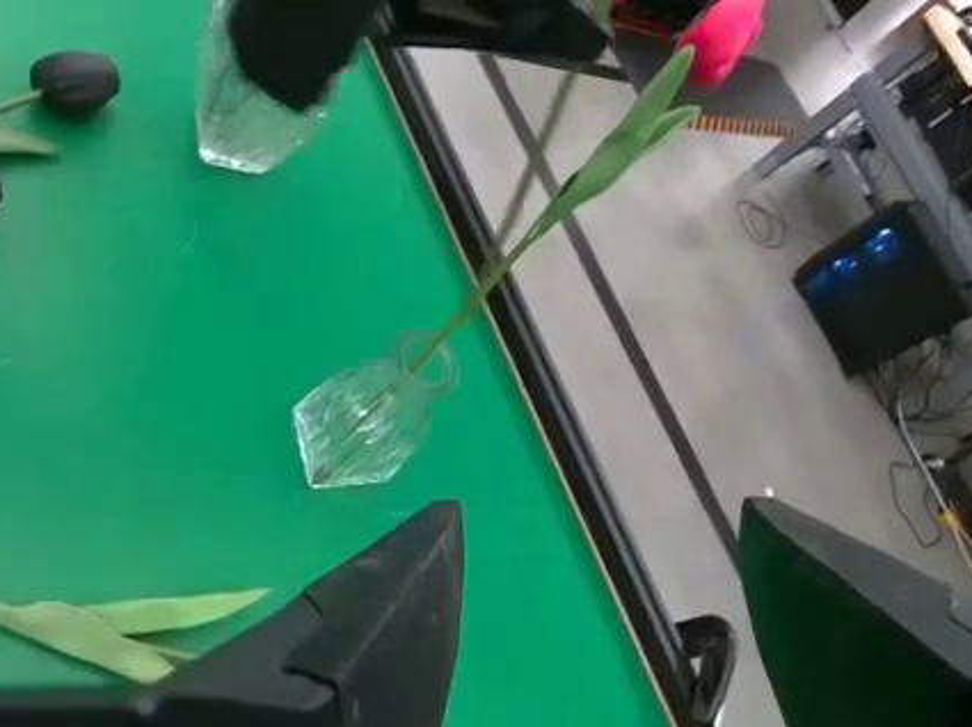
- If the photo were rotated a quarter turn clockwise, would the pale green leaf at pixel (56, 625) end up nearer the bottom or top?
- Top.
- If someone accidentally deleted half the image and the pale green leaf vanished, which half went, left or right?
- Left.
